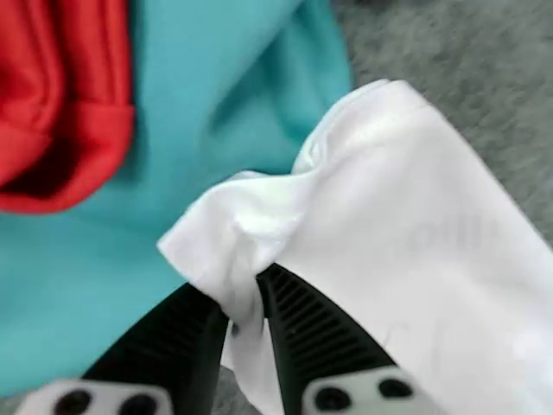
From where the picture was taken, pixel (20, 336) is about 14.1 cm away.
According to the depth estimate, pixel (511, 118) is 15.8 cm from the camera.
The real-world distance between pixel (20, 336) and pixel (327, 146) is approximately 12.8 cm.
